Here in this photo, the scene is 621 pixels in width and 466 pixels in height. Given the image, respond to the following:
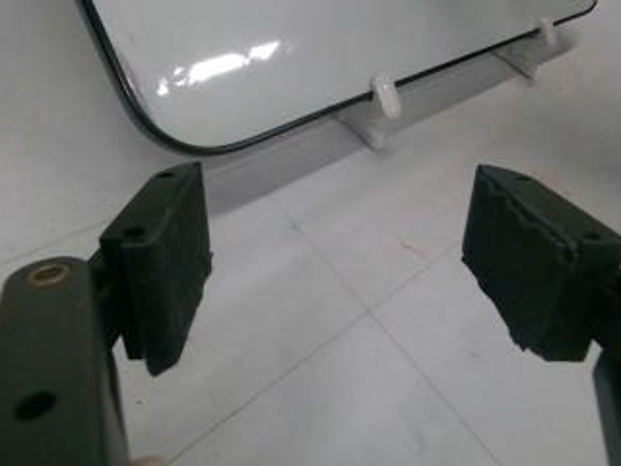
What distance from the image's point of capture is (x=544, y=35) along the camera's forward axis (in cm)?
28.9

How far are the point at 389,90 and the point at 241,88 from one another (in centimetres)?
7.8

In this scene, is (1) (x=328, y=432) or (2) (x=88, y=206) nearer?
(1) (x=328, y=432)

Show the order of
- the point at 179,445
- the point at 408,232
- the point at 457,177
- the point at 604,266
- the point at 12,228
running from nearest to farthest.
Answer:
the point at 604,266, the point at 179,445, the point at 12,228, the point at 408,232, the point at 457,177

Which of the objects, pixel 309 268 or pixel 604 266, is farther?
pixel 309 268

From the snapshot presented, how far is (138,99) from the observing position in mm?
149

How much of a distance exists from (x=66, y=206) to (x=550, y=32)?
31.9 centimetres

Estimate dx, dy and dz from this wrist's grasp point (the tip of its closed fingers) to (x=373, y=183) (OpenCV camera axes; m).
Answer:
(0.027, -0.021, 0.110)

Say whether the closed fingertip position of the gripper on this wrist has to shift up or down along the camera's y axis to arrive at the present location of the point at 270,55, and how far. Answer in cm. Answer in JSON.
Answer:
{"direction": "up", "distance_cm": 7.0}

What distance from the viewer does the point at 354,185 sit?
0.702ft

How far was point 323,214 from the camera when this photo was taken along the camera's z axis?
19.9cm

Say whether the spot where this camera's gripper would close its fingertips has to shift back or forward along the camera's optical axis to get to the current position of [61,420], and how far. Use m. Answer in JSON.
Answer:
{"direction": "back", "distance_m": 0.057}

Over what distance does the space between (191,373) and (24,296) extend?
8.4cm

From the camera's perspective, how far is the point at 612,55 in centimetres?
37.5

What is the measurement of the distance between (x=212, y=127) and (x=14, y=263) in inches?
3.48

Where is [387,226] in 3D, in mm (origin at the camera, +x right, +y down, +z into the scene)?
(37, -3, 203)

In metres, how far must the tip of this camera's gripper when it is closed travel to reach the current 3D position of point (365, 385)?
0.080

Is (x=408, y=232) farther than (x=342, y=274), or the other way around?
(x=408, y=232)

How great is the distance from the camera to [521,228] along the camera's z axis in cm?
8.6

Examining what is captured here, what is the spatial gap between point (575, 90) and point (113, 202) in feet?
1.109

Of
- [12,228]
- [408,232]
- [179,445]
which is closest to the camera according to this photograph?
[179,445]

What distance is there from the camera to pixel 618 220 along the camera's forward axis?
24.5 centimetres

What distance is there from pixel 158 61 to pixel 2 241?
0.089 metres

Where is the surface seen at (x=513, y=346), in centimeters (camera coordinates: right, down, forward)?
(8.7, 4.9, 18.0)

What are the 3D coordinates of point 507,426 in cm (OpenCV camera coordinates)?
(7.5, 7.4, 15.9)

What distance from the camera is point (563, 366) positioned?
0.180 m

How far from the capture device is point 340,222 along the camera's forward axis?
0.650ft
